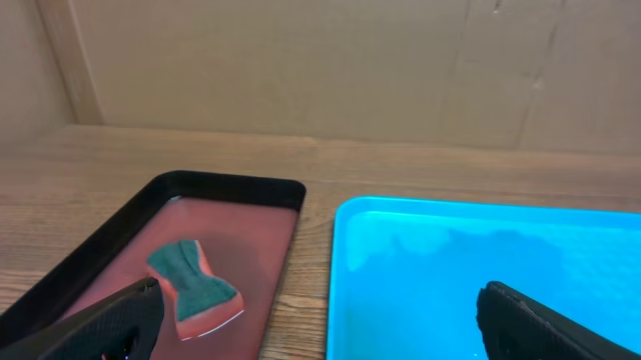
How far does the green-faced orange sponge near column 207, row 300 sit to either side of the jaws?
It's 8.9 centimeters to the left.
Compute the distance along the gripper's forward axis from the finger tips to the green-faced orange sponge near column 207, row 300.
11.6 centimeters more.
